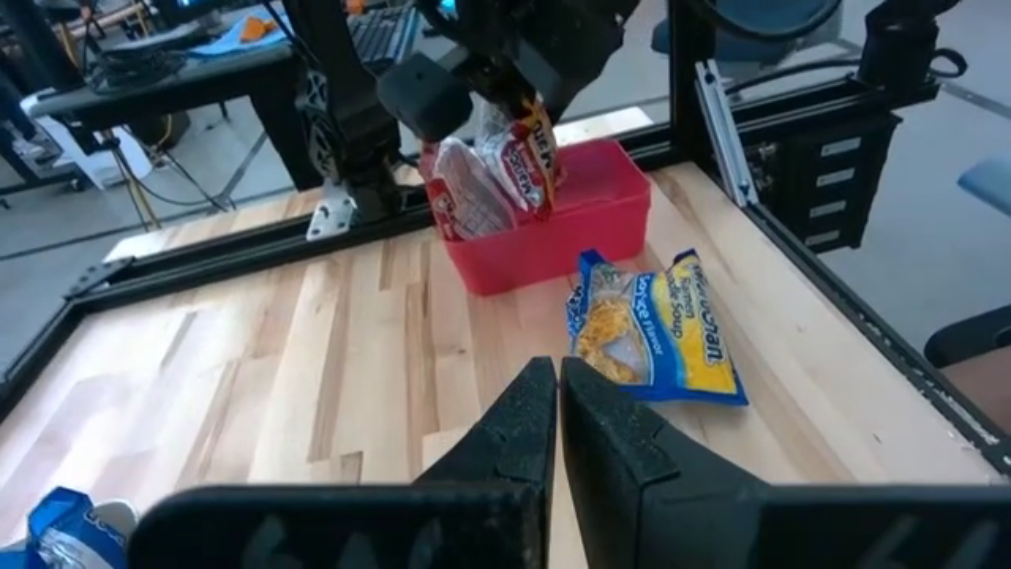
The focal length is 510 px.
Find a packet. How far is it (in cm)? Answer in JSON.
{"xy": [643, 331], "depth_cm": 34.4}
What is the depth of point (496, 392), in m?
0.379
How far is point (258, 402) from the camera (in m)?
0.423
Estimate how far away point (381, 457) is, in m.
0.357
